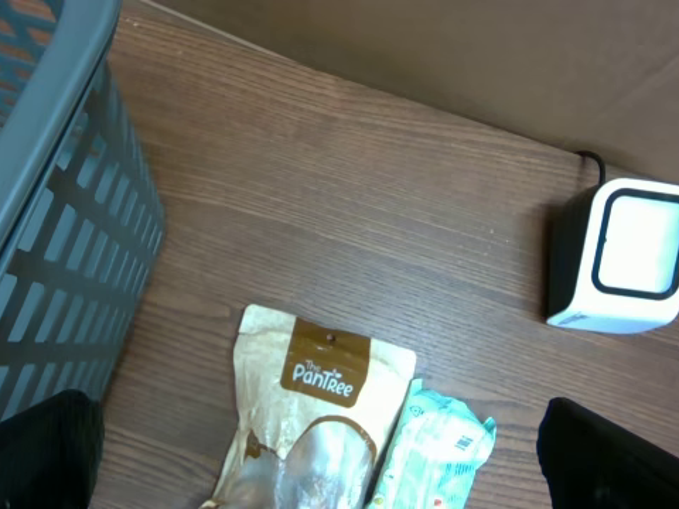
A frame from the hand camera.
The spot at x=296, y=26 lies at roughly 42.7 cm from the camera.
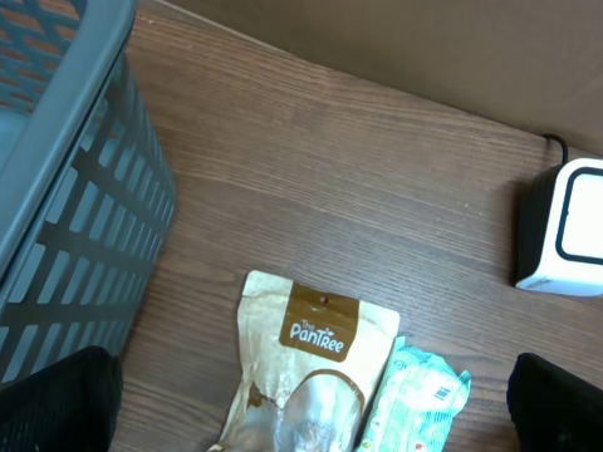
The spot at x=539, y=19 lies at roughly 32.3 cm from the camera.
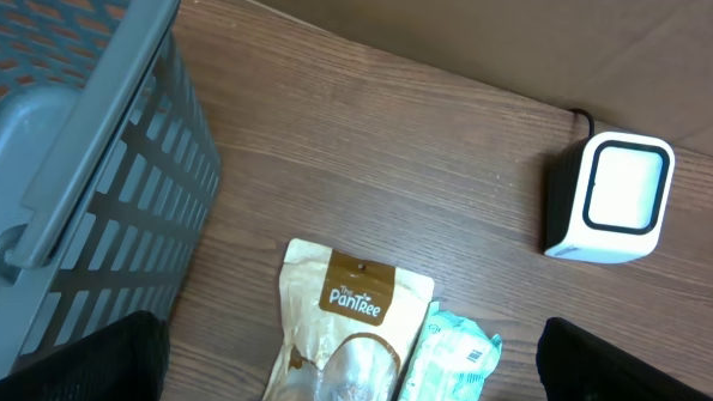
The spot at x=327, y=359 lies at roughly 34.8 cm from the camera.
